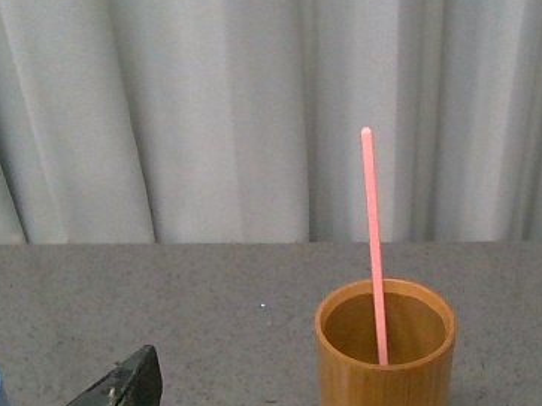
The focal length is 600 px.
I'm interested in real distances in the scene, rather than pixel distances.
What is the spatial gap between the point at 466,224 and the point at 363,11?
0.887ft

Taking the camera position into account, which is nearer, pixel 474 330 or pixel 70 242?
pixel 474 330

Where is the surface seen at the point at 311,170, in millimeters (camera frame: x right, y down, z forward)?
(46, -35, 660)

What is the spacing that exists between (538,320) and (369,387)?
0.928ft

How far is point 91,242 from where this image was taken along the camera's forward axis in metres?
0.700

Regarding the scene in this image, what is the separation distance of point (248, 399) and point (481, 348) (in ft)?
0.673

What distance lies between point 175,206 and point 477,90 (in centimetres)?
35.0

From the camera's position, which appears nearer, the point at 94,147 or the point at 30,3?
the point at 30,3

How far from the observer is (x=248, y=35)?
0.558 m

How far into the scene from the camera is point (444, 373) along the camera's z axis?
0.328 m

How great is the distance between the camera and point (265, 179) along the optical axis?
2.087 feet

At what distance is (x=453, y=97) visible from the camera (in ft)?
2.025

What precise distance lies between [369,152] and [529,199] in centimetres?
38.6

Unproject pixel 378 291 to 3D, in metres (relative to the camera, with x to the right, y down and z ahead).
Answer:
(0.069, 0.057, 0.372)

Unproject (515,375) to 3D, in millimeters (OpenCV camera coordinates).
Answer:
(202, 143, 465)

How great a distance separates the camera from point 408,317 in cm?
38.0

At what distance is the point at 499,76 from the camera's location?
0.572m

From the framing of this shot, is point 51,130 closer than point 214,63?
No

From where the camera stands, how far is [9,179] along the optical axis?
0.693 meters

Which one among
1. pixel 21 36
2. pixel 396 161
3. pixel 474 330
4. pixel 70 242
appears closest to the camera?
pixel 474 330

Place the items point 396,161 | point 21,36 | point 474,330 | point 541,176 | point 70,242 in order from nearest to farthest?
point 474,330 < point 21,36 < point 396,161 < point 541,176 < point 70,242

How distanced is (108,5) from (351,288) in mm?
378

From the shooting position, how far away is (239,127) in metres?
0.603
